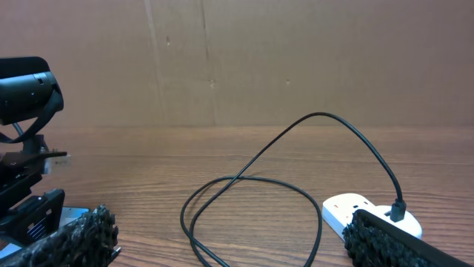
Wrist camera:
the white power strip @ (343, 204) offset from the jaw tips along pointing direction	18 cm
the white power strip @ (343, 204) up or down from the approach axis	down
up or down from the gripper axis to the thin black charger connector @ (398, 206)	down
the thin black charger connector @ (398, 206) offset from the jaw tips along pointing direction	11 cm
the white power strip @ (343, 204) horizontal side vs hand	right
